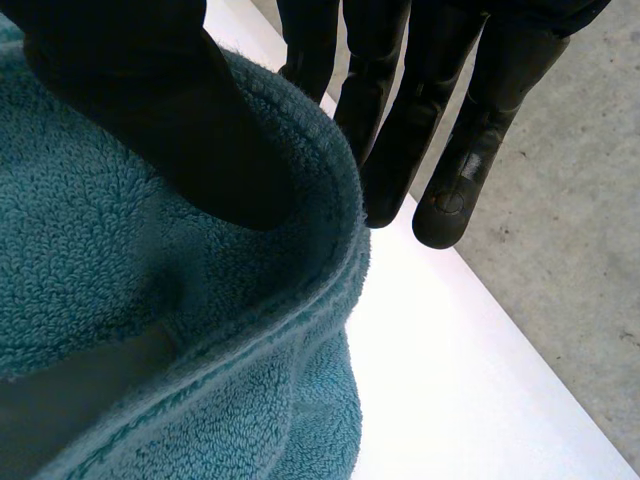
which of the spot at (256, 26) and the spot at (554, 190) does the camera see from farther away In this photo, of the spot at (256, 26) and the spot at (554, 190), the more distant one is the spot at (256, 26).
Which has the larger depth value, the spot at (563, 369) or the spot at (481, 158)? Measured from the camera, the farther of the spot at (563, 369) and the spot at (481, 158) is the spot at (563, 369).
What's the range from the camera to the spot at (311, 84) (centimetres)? The camera sees the spot at (311, 84) at a depth of 14.2 cm.
